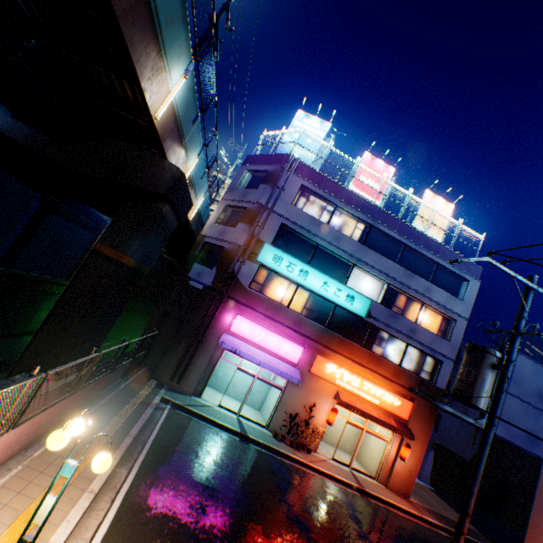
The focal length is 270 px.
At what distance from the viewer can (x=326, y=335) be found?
54.7 feet

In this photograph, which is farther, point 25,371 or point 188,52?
point 25,371

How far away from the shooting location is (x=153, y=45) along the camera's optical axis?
7.18 m

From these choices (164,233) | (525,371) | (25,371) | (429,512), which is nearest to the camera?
(25,371)

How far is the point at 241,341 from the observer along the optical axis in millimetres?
15891

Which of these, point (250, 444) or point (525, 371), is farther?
point (525, 371)

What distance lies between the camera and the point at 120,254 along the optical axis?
10875mm

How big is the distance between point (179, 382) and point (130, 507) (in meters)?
8.17

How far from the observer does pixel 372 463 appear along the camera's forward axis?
17.4 metres

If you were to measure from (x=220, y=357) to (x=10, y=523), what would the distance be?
1114cm

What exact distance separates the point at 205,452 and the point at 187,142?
1287cm

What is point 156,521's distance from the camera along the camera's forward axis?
6.50 meters

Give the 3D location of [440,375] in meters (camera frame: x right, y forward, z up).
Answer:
(11.04, 17.70, -6.78)

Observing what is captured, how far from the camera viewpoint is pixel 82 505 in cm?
573

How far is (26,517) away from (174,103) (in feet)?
37.3

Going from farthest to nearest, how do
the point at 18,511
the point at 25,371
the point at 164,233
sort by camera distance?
the point at 164,233 > the point at 25,371 > the point at 18,511

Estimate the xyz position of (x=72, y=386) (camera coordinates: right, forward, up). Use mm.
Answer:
(-5522, 7535, -3191)

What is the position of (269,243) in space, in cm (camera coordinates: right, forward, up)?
(-13, 1669, 169)

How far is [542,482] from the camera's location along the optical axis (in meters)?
7.67

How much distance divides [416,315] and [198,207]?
16.5 meters

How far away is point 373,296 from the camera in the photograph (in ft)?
60.0

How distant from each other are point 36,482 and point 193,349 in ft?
30.3
